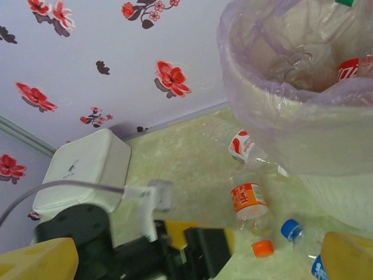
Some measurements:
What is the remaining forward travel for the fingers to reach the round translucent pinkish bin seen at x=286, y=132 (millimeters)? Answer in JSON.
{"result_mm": 89}

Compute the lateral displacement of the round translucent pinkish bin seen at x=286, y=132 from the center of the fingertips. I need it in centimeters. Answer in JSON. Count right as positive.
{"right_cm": 6.2}

